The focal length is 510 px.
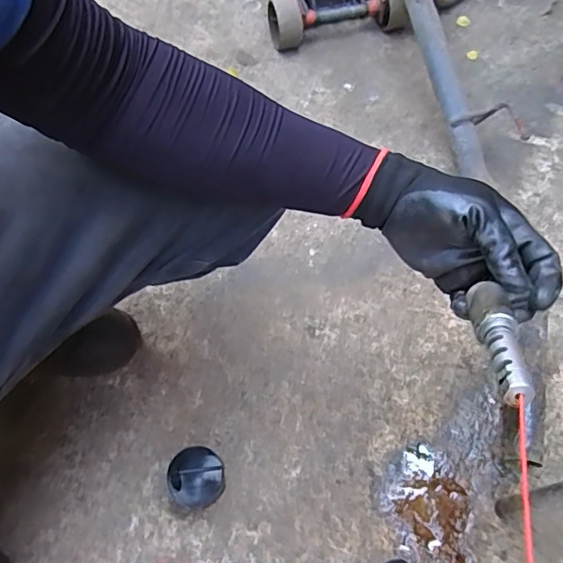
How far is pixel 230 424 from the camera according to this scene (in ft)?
2.113

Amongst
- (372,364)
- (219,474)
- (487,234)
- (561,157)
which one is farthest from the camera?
(561,157)

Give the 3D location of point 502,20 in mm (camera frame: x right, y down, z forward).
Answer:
(438, -517, 1002)

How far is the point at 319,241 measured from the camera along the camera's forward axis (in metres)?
0.763

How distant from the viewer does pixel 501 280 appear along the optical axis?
0.357 metres

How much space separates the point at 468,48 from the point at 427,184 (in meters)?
0.739

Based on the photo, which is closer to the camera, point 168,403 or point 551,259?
point 551,259

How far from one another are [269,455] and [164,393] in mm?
159

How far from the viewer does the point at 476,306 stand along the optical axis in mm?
344

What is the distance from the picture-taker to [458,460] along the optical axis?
2.044ft

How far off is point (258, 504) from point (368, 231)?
0.411m

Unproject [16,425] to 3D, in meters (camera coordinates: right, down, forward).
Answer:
(-0.333, 0.181, 0.634)

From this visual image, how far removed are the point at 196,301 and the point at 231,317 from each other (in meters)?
0.056

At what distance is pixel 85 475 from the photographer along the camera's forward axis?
61.2 cm

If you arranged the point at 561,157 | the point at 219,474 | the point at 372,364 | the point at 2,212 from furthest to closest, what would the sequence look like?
the point at 561,157, the point at 372,364, the point at 219,474, the point at 2,212

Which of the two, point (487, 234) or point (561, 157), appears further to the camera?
point (561, 157)

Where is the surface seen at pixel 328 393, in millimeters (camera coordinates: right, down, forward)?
(61, 146, 663)

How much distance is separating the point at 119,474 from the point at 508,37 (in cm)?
101.9

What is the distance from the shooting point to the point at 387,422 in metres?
0.645

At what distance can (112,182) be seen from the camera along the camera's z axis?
0.399 metres

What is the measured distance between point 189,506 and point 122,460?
0.101 m

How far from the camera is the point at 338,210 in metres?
0.414

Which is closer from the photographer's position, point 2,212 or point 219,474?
point 2,212
